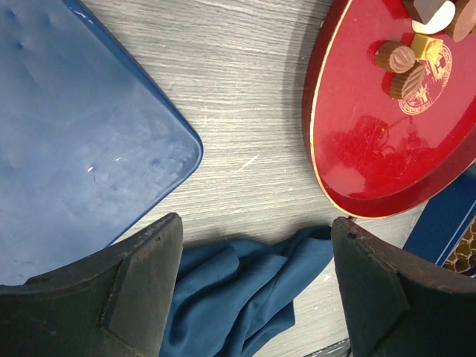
Question: With x increasing rightward, is the step dx from the gold emblem to the image centre positive?
Answer: no

Question: If the hand sits mid-frame, which side of it, right or left, has more room to spare because of the gold emblem?
Answer: left

